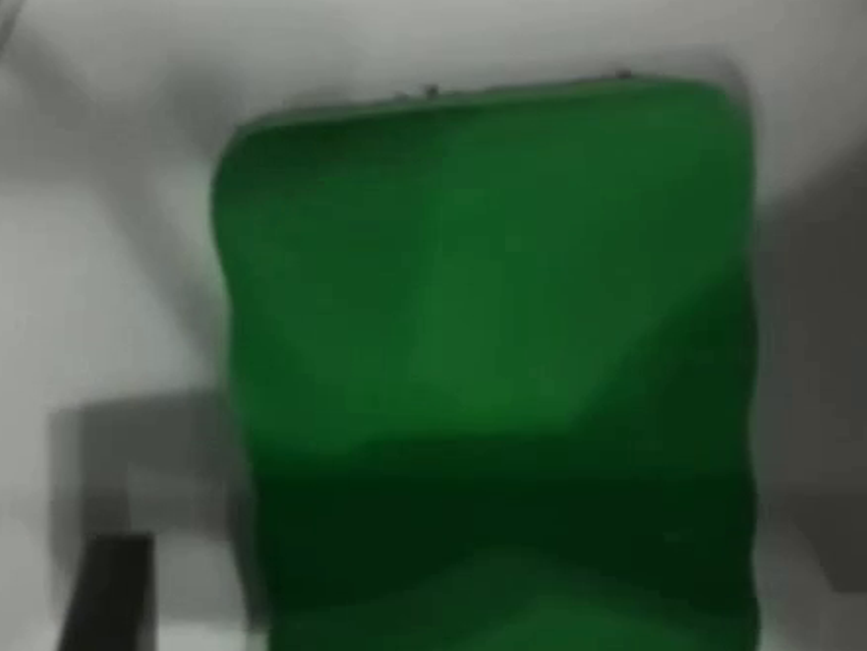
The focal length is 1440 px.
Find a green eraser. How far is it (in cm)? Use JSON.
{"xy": [508, 309], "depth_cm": 15.7}
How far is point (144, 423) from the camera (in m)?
0.177
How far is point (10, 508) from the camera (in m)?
0.181
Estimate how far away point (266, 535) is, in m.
0.165
